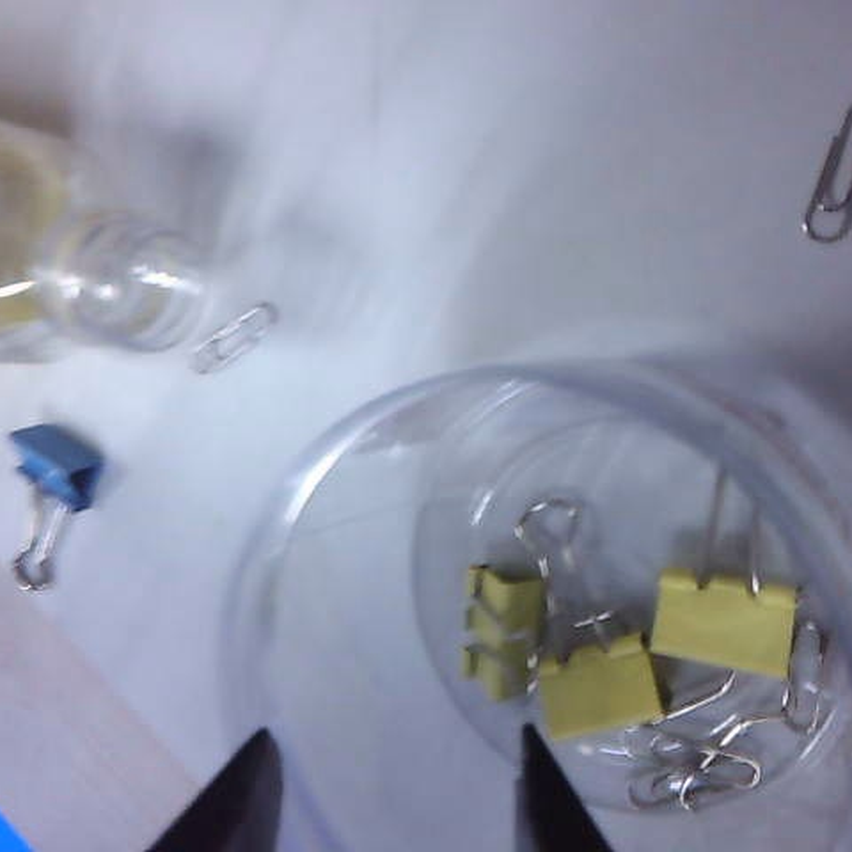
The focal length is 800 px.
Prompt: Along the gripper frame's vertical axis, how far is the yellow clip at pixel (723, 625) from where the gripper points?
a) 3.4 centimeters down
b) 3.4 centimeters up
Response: a

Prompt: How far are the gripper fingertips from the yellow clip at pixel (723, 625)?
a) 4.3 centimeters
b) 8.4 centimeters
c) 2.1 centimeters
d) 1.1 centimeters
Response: b

